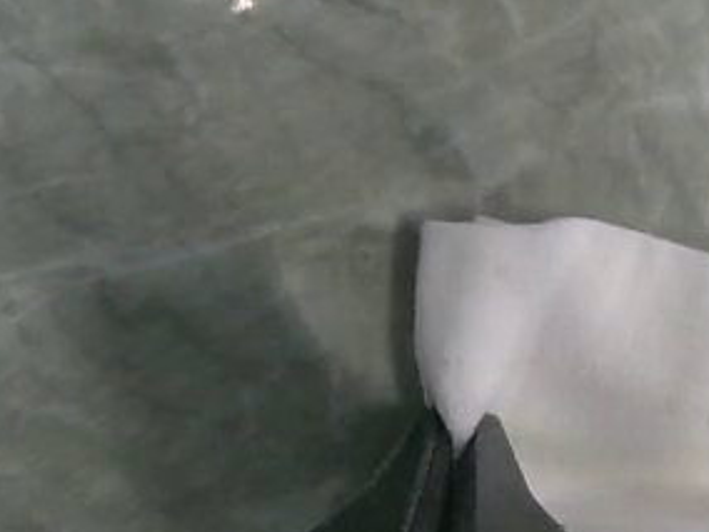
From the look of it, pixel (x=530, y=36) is fourteen centimetres from the camera.
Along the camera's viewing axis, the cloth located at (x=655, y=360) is fifteen centimetres out.
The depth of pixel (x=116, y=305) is thirteen centimetres.
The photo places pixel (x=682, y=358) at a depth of fifteen centimetres.
